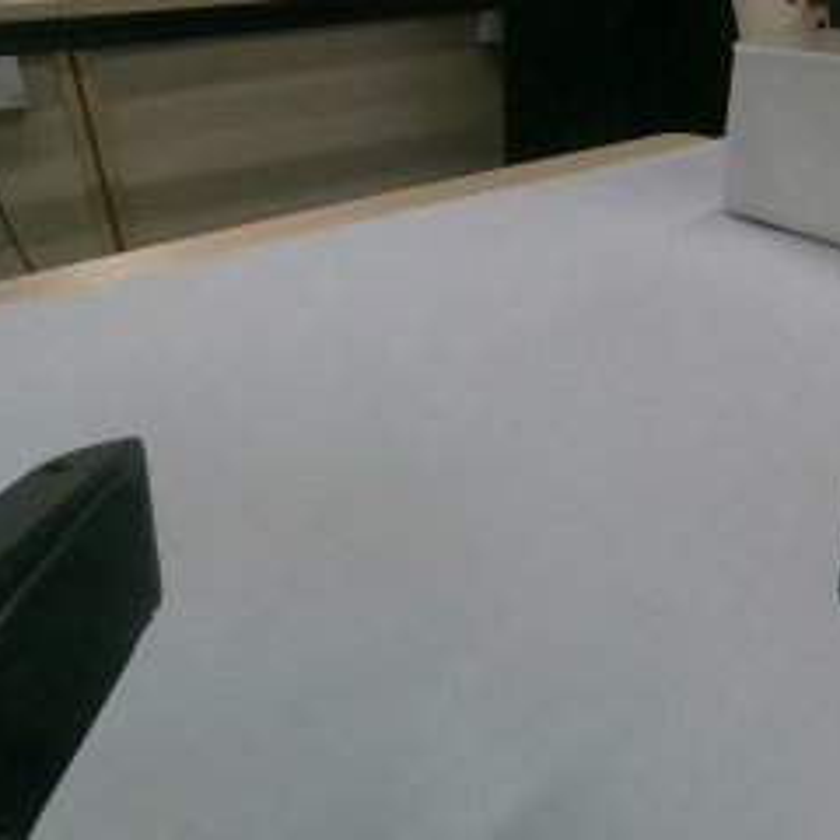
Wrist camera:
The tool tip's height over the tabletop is 8.9cm.
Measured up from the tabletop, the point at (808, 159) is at 4.3cm.
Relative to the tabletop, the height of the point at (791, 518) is 0.0cm.
